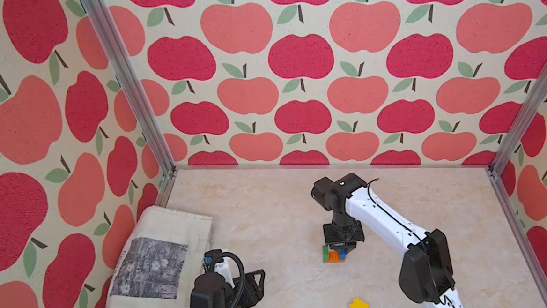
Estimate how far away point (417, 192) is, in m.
1.166
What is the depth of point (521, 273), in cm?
97.3
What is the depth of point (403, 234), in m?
0.655
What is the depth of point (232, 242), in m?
1.046
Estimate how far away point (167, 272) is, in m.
0.928
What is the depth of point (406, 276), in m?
0.654
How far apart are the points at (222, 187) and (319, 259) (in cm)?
44.2
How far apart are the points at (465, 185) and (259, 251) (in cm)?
73.5
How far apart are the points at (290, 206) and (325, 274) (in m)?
0.277
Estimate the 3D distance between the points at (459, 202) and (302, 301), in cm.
61.9
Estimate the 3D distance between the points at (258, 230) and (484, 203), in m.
0.750
